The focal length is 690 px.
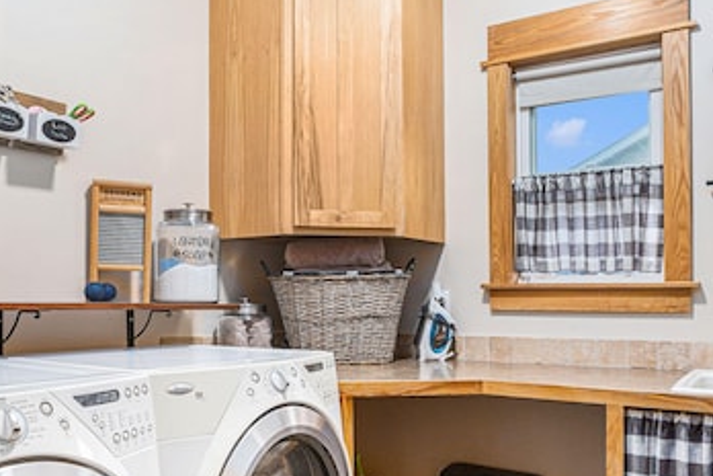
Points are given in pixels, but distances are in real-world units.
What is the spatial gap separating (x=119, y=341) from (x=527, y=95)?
5.96 feet

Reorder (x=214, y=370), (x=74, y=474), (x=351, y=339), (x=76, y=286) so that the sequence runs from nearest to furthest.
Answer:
(x=74, y=474) → (x=214, y=370) → (x=76, y=286) → (x=351, y=339)

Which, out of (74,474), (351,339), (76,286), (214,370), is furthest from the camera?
(351,339)

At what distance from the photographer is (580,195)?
265 cm

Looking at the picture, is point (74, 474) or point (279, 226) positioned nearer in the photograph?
point (74, 474)

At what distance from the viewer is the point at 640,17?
8.29ft

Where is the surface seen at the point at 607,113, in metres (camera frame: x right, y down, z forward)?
(0.95, -0.47, 2.69)

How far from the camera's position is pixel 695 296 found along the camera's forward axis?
2.39m

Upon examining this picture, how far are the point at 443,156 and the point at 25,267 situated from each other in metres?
1.67

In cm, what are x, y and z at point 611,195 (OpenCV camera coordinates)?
(93, -15, 259)

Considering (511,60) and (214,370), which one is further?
(511,60)

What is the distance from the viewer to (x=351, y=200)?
254cm

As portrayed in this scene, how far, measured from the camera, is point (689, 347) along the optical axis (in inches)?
93.5

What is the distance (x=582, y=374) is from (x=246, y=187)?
4.44 feet

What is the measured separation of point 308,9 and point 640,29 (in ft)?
3.85

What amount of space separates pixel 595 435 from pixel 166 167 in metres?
1.83

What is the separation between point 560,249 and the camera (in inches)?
106

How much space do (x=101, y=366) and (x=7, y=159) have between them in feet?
2.56

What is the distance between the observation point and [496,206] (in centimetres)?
276

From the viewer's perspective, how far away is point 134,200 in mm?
2220

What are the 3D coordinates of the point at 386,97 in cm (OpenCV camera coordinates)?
(11, -51, 259)

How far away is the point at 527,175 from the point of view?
2803 mm
